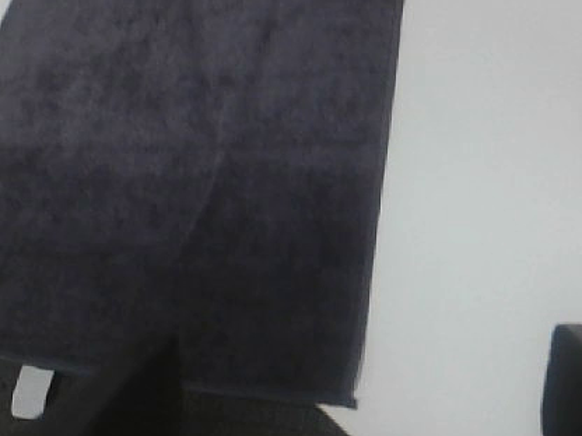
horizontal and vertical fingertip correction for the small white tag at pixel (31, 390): Left by 7.1 in and down by 6.9 in
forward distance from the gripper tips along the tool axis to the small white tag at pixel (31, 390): 9.4 in
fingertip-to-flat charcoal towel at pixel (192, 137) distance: 14.1 in
